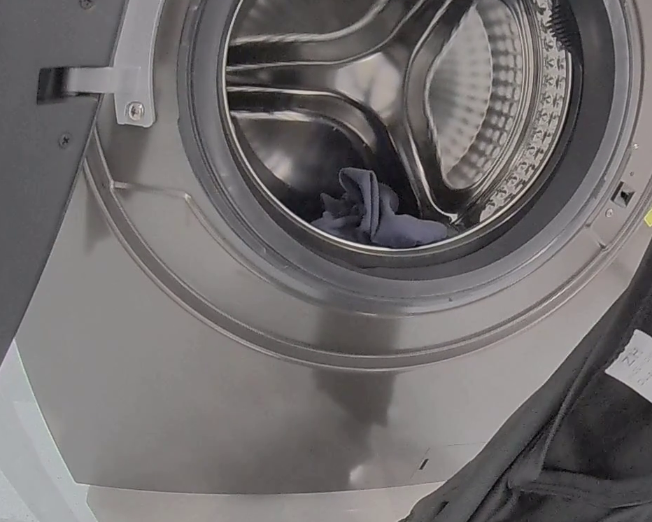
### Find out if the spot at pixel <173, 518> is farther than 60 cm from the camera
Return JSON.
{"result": false}

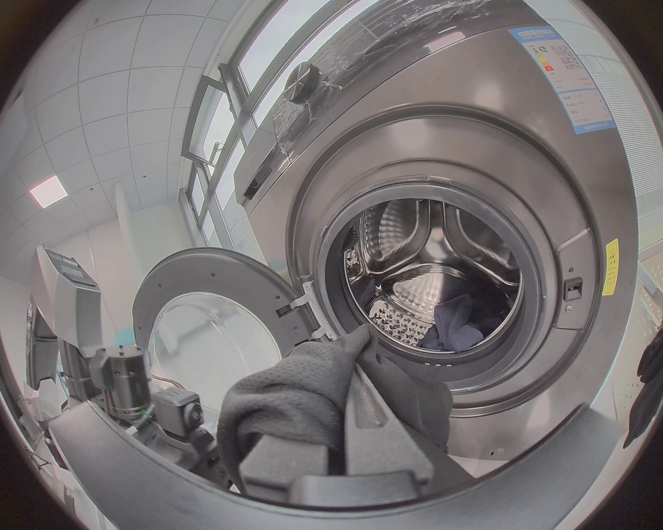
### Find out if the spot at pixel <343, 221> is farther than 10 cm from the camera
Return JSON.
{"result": true}

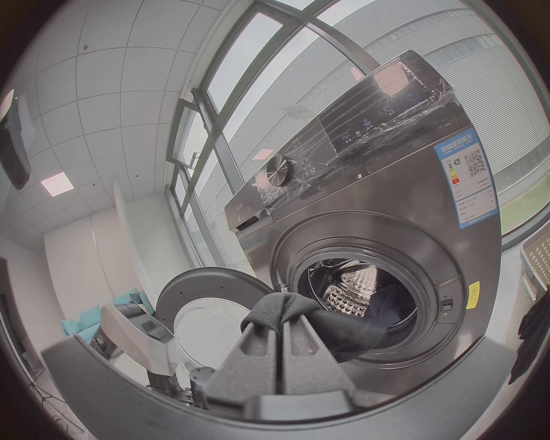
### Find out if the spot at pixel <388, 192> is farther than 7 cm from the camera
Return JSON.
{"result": true}

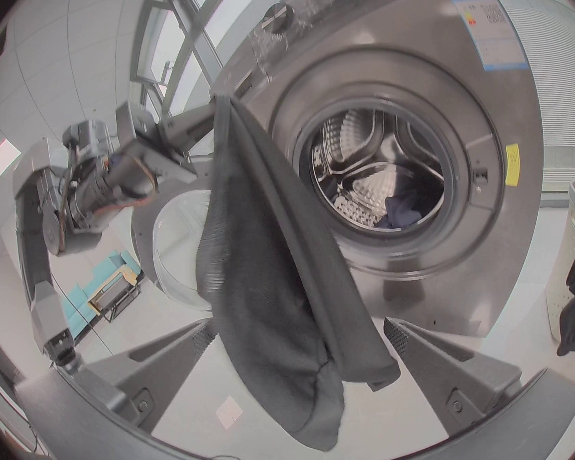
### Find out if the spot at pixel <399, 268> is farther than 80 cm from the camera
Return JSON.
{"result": false}

